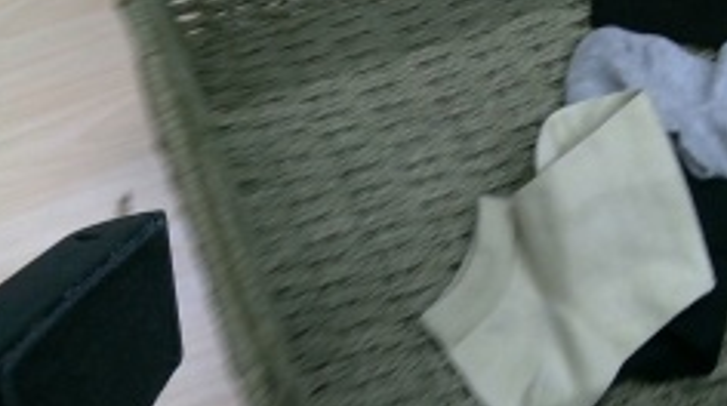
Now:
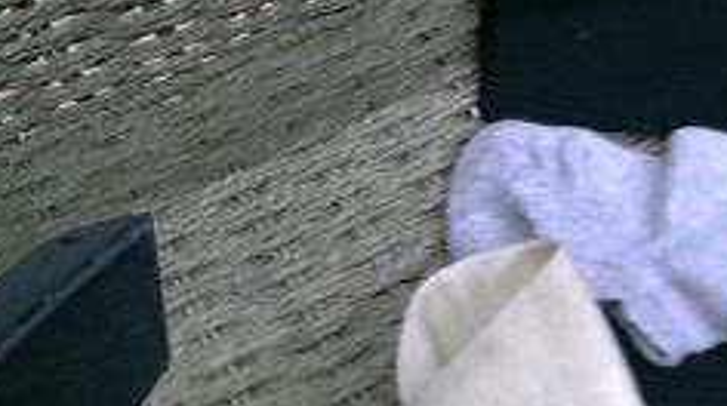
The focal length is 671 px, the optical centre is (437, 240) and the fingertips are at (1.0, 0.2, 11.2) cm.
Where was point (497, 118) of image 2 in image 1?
[603, 24]
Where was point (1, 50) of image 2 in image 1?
out of view
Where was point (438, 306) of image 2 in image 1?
[560, 127]
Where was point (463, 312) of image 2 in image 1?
[576, 130]
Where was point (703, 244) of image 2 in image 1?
out of view
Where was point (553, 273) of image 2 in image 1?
[637, 105]
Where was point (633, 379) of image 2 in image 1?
[684, 177]
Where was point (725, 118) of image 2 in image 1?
out of view
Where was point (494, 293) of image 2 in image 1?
[597, 120]
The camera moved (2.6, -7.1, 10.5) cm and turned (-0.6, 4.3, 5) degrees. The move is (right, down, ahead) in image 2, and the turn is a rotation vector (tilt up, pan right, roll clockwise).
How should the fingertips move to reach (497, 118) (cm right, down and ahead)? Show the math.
In image 1: (603, 24)
Lens distortion: small
Corrected for the turn = (603, 24) rotated by (0.6, -4.3, -5) degrees = (532, 8)
Parallax in y = 8 - 118 = -110 px
Pixels from centre = 8 - 240 = -232 px
Depth = (focal length * move down - pixels from centre * move ahead) / parallax = (671 * (-7.1) - (-232) * 10.5) / (-110) = (-4764.1 - (-2436)) / (-110) = -2328.1 / (-110) = 21.2 cm
Right of the camera = (x - centre x) * depth / focal length = (497 - 437) * 21.2 / 671 = 1.9 cm
Down from the camera = (y - centre y) * depth / focal length = (118 - 240) * 21.2 / 671 = -3.9 cm
From the fingertips = (right, down, depth) - fingertips = (1.9, -3.9, 21.2) - (1.0, 0.2, 11.2) = (0.9, -4.1, 10.0) cm
Between the fingers? no
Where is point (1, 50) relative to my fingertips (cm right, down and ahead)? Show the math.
In image 1: out of view, so can't triangulate
Depth ~ 16.9 cm
Right of the camera = (x - centre x) * depth / focal length = (1 - 437) * 16.9 / 671 = -11.0 cm
Down from the camera = (y - centre y) * depth / focal length = (50 - 240) * 16.9 / 671 = -4.8 cm
From the fingertips = (right, down, depth) - fingertips = (-11.0, -4.8, 16.9) - (1.0, 0.2, 11.2) = (-12.0, -5.0, 5.7) cm
Between the fingers? no
